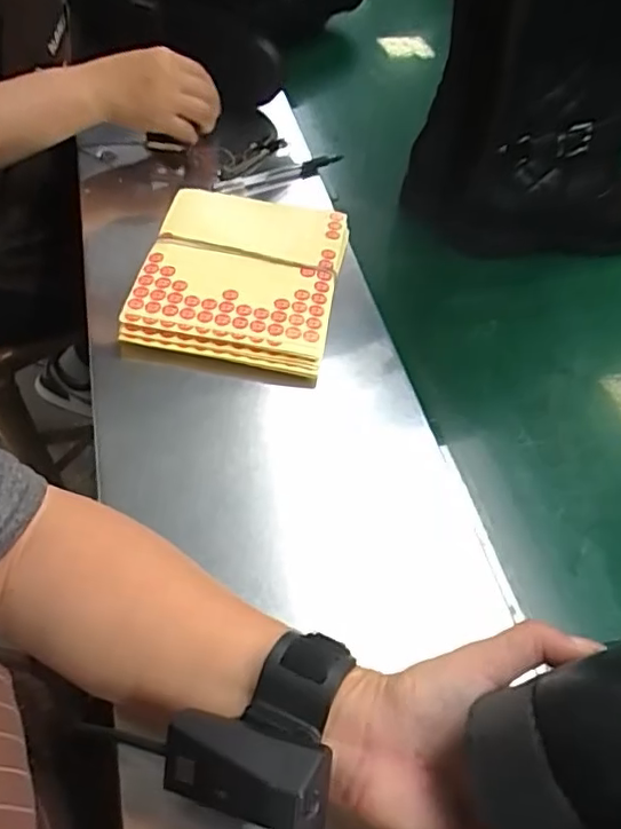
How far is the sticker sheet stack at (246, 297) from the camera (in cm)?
54.2
